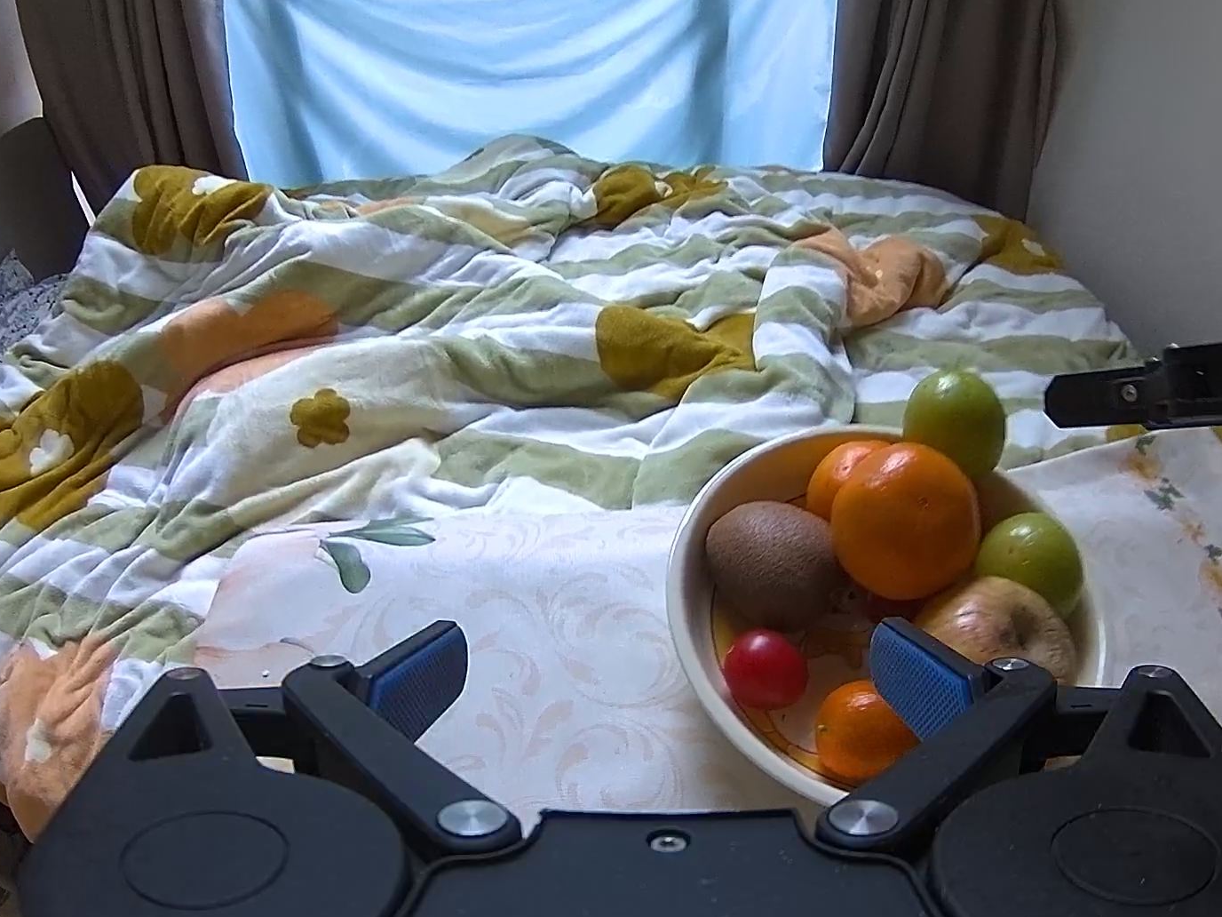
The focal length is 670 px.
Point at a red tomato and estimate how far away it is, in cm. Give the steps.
Pixel: (765, 672)
Edges: (722, 669), (807, 669)
Size in pixels = 807 − 722 = 85 px
Real size ≈ 3.2 cm
Depth = focal length × real size ÷ size in pixels = 670 × 3.2 ÷ 85 = 25.2 cm
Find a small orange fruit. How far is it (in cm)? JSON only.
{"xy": [863, 736], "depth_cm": 20.9}
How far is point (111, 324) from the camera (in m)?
0.66
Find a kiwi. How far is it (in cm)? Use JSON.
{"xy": [774, 568], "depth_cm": 25.3}
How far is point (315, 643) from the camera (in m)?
0.26
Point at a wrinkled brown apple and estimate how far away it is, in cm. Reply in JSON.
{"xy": [987, 619], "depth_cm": 20.4}
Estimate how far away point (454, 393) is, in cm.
63.8
